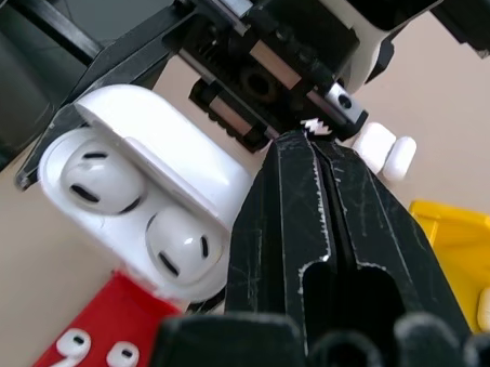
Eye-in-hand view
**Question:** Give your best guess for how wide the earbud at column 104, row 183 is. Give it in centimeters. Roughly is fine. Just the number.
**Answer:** 2

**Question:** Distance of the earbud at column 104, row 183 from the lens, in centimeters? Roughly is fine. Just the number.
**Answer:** 9

